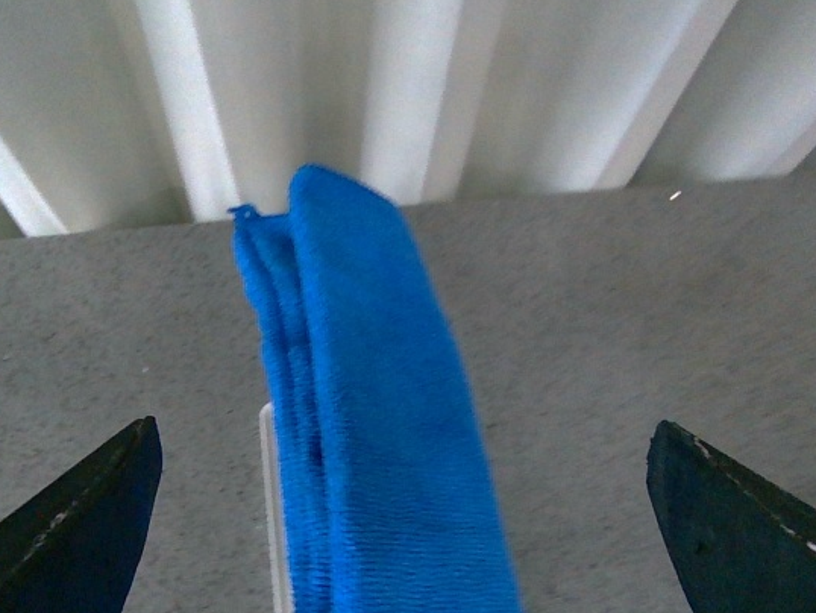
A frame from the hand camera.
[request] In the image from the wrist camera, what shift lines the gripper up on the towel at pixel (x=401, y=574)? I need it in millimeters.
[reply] 11mm right; 109mm down
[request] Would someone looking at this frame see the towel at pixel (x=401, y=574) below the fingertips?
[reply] yes
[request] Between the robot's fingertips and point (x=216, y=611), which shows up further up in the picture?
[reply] the robot's fingertips
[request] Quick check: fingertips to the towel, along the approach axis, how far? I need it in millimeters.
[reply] approx. 57mm
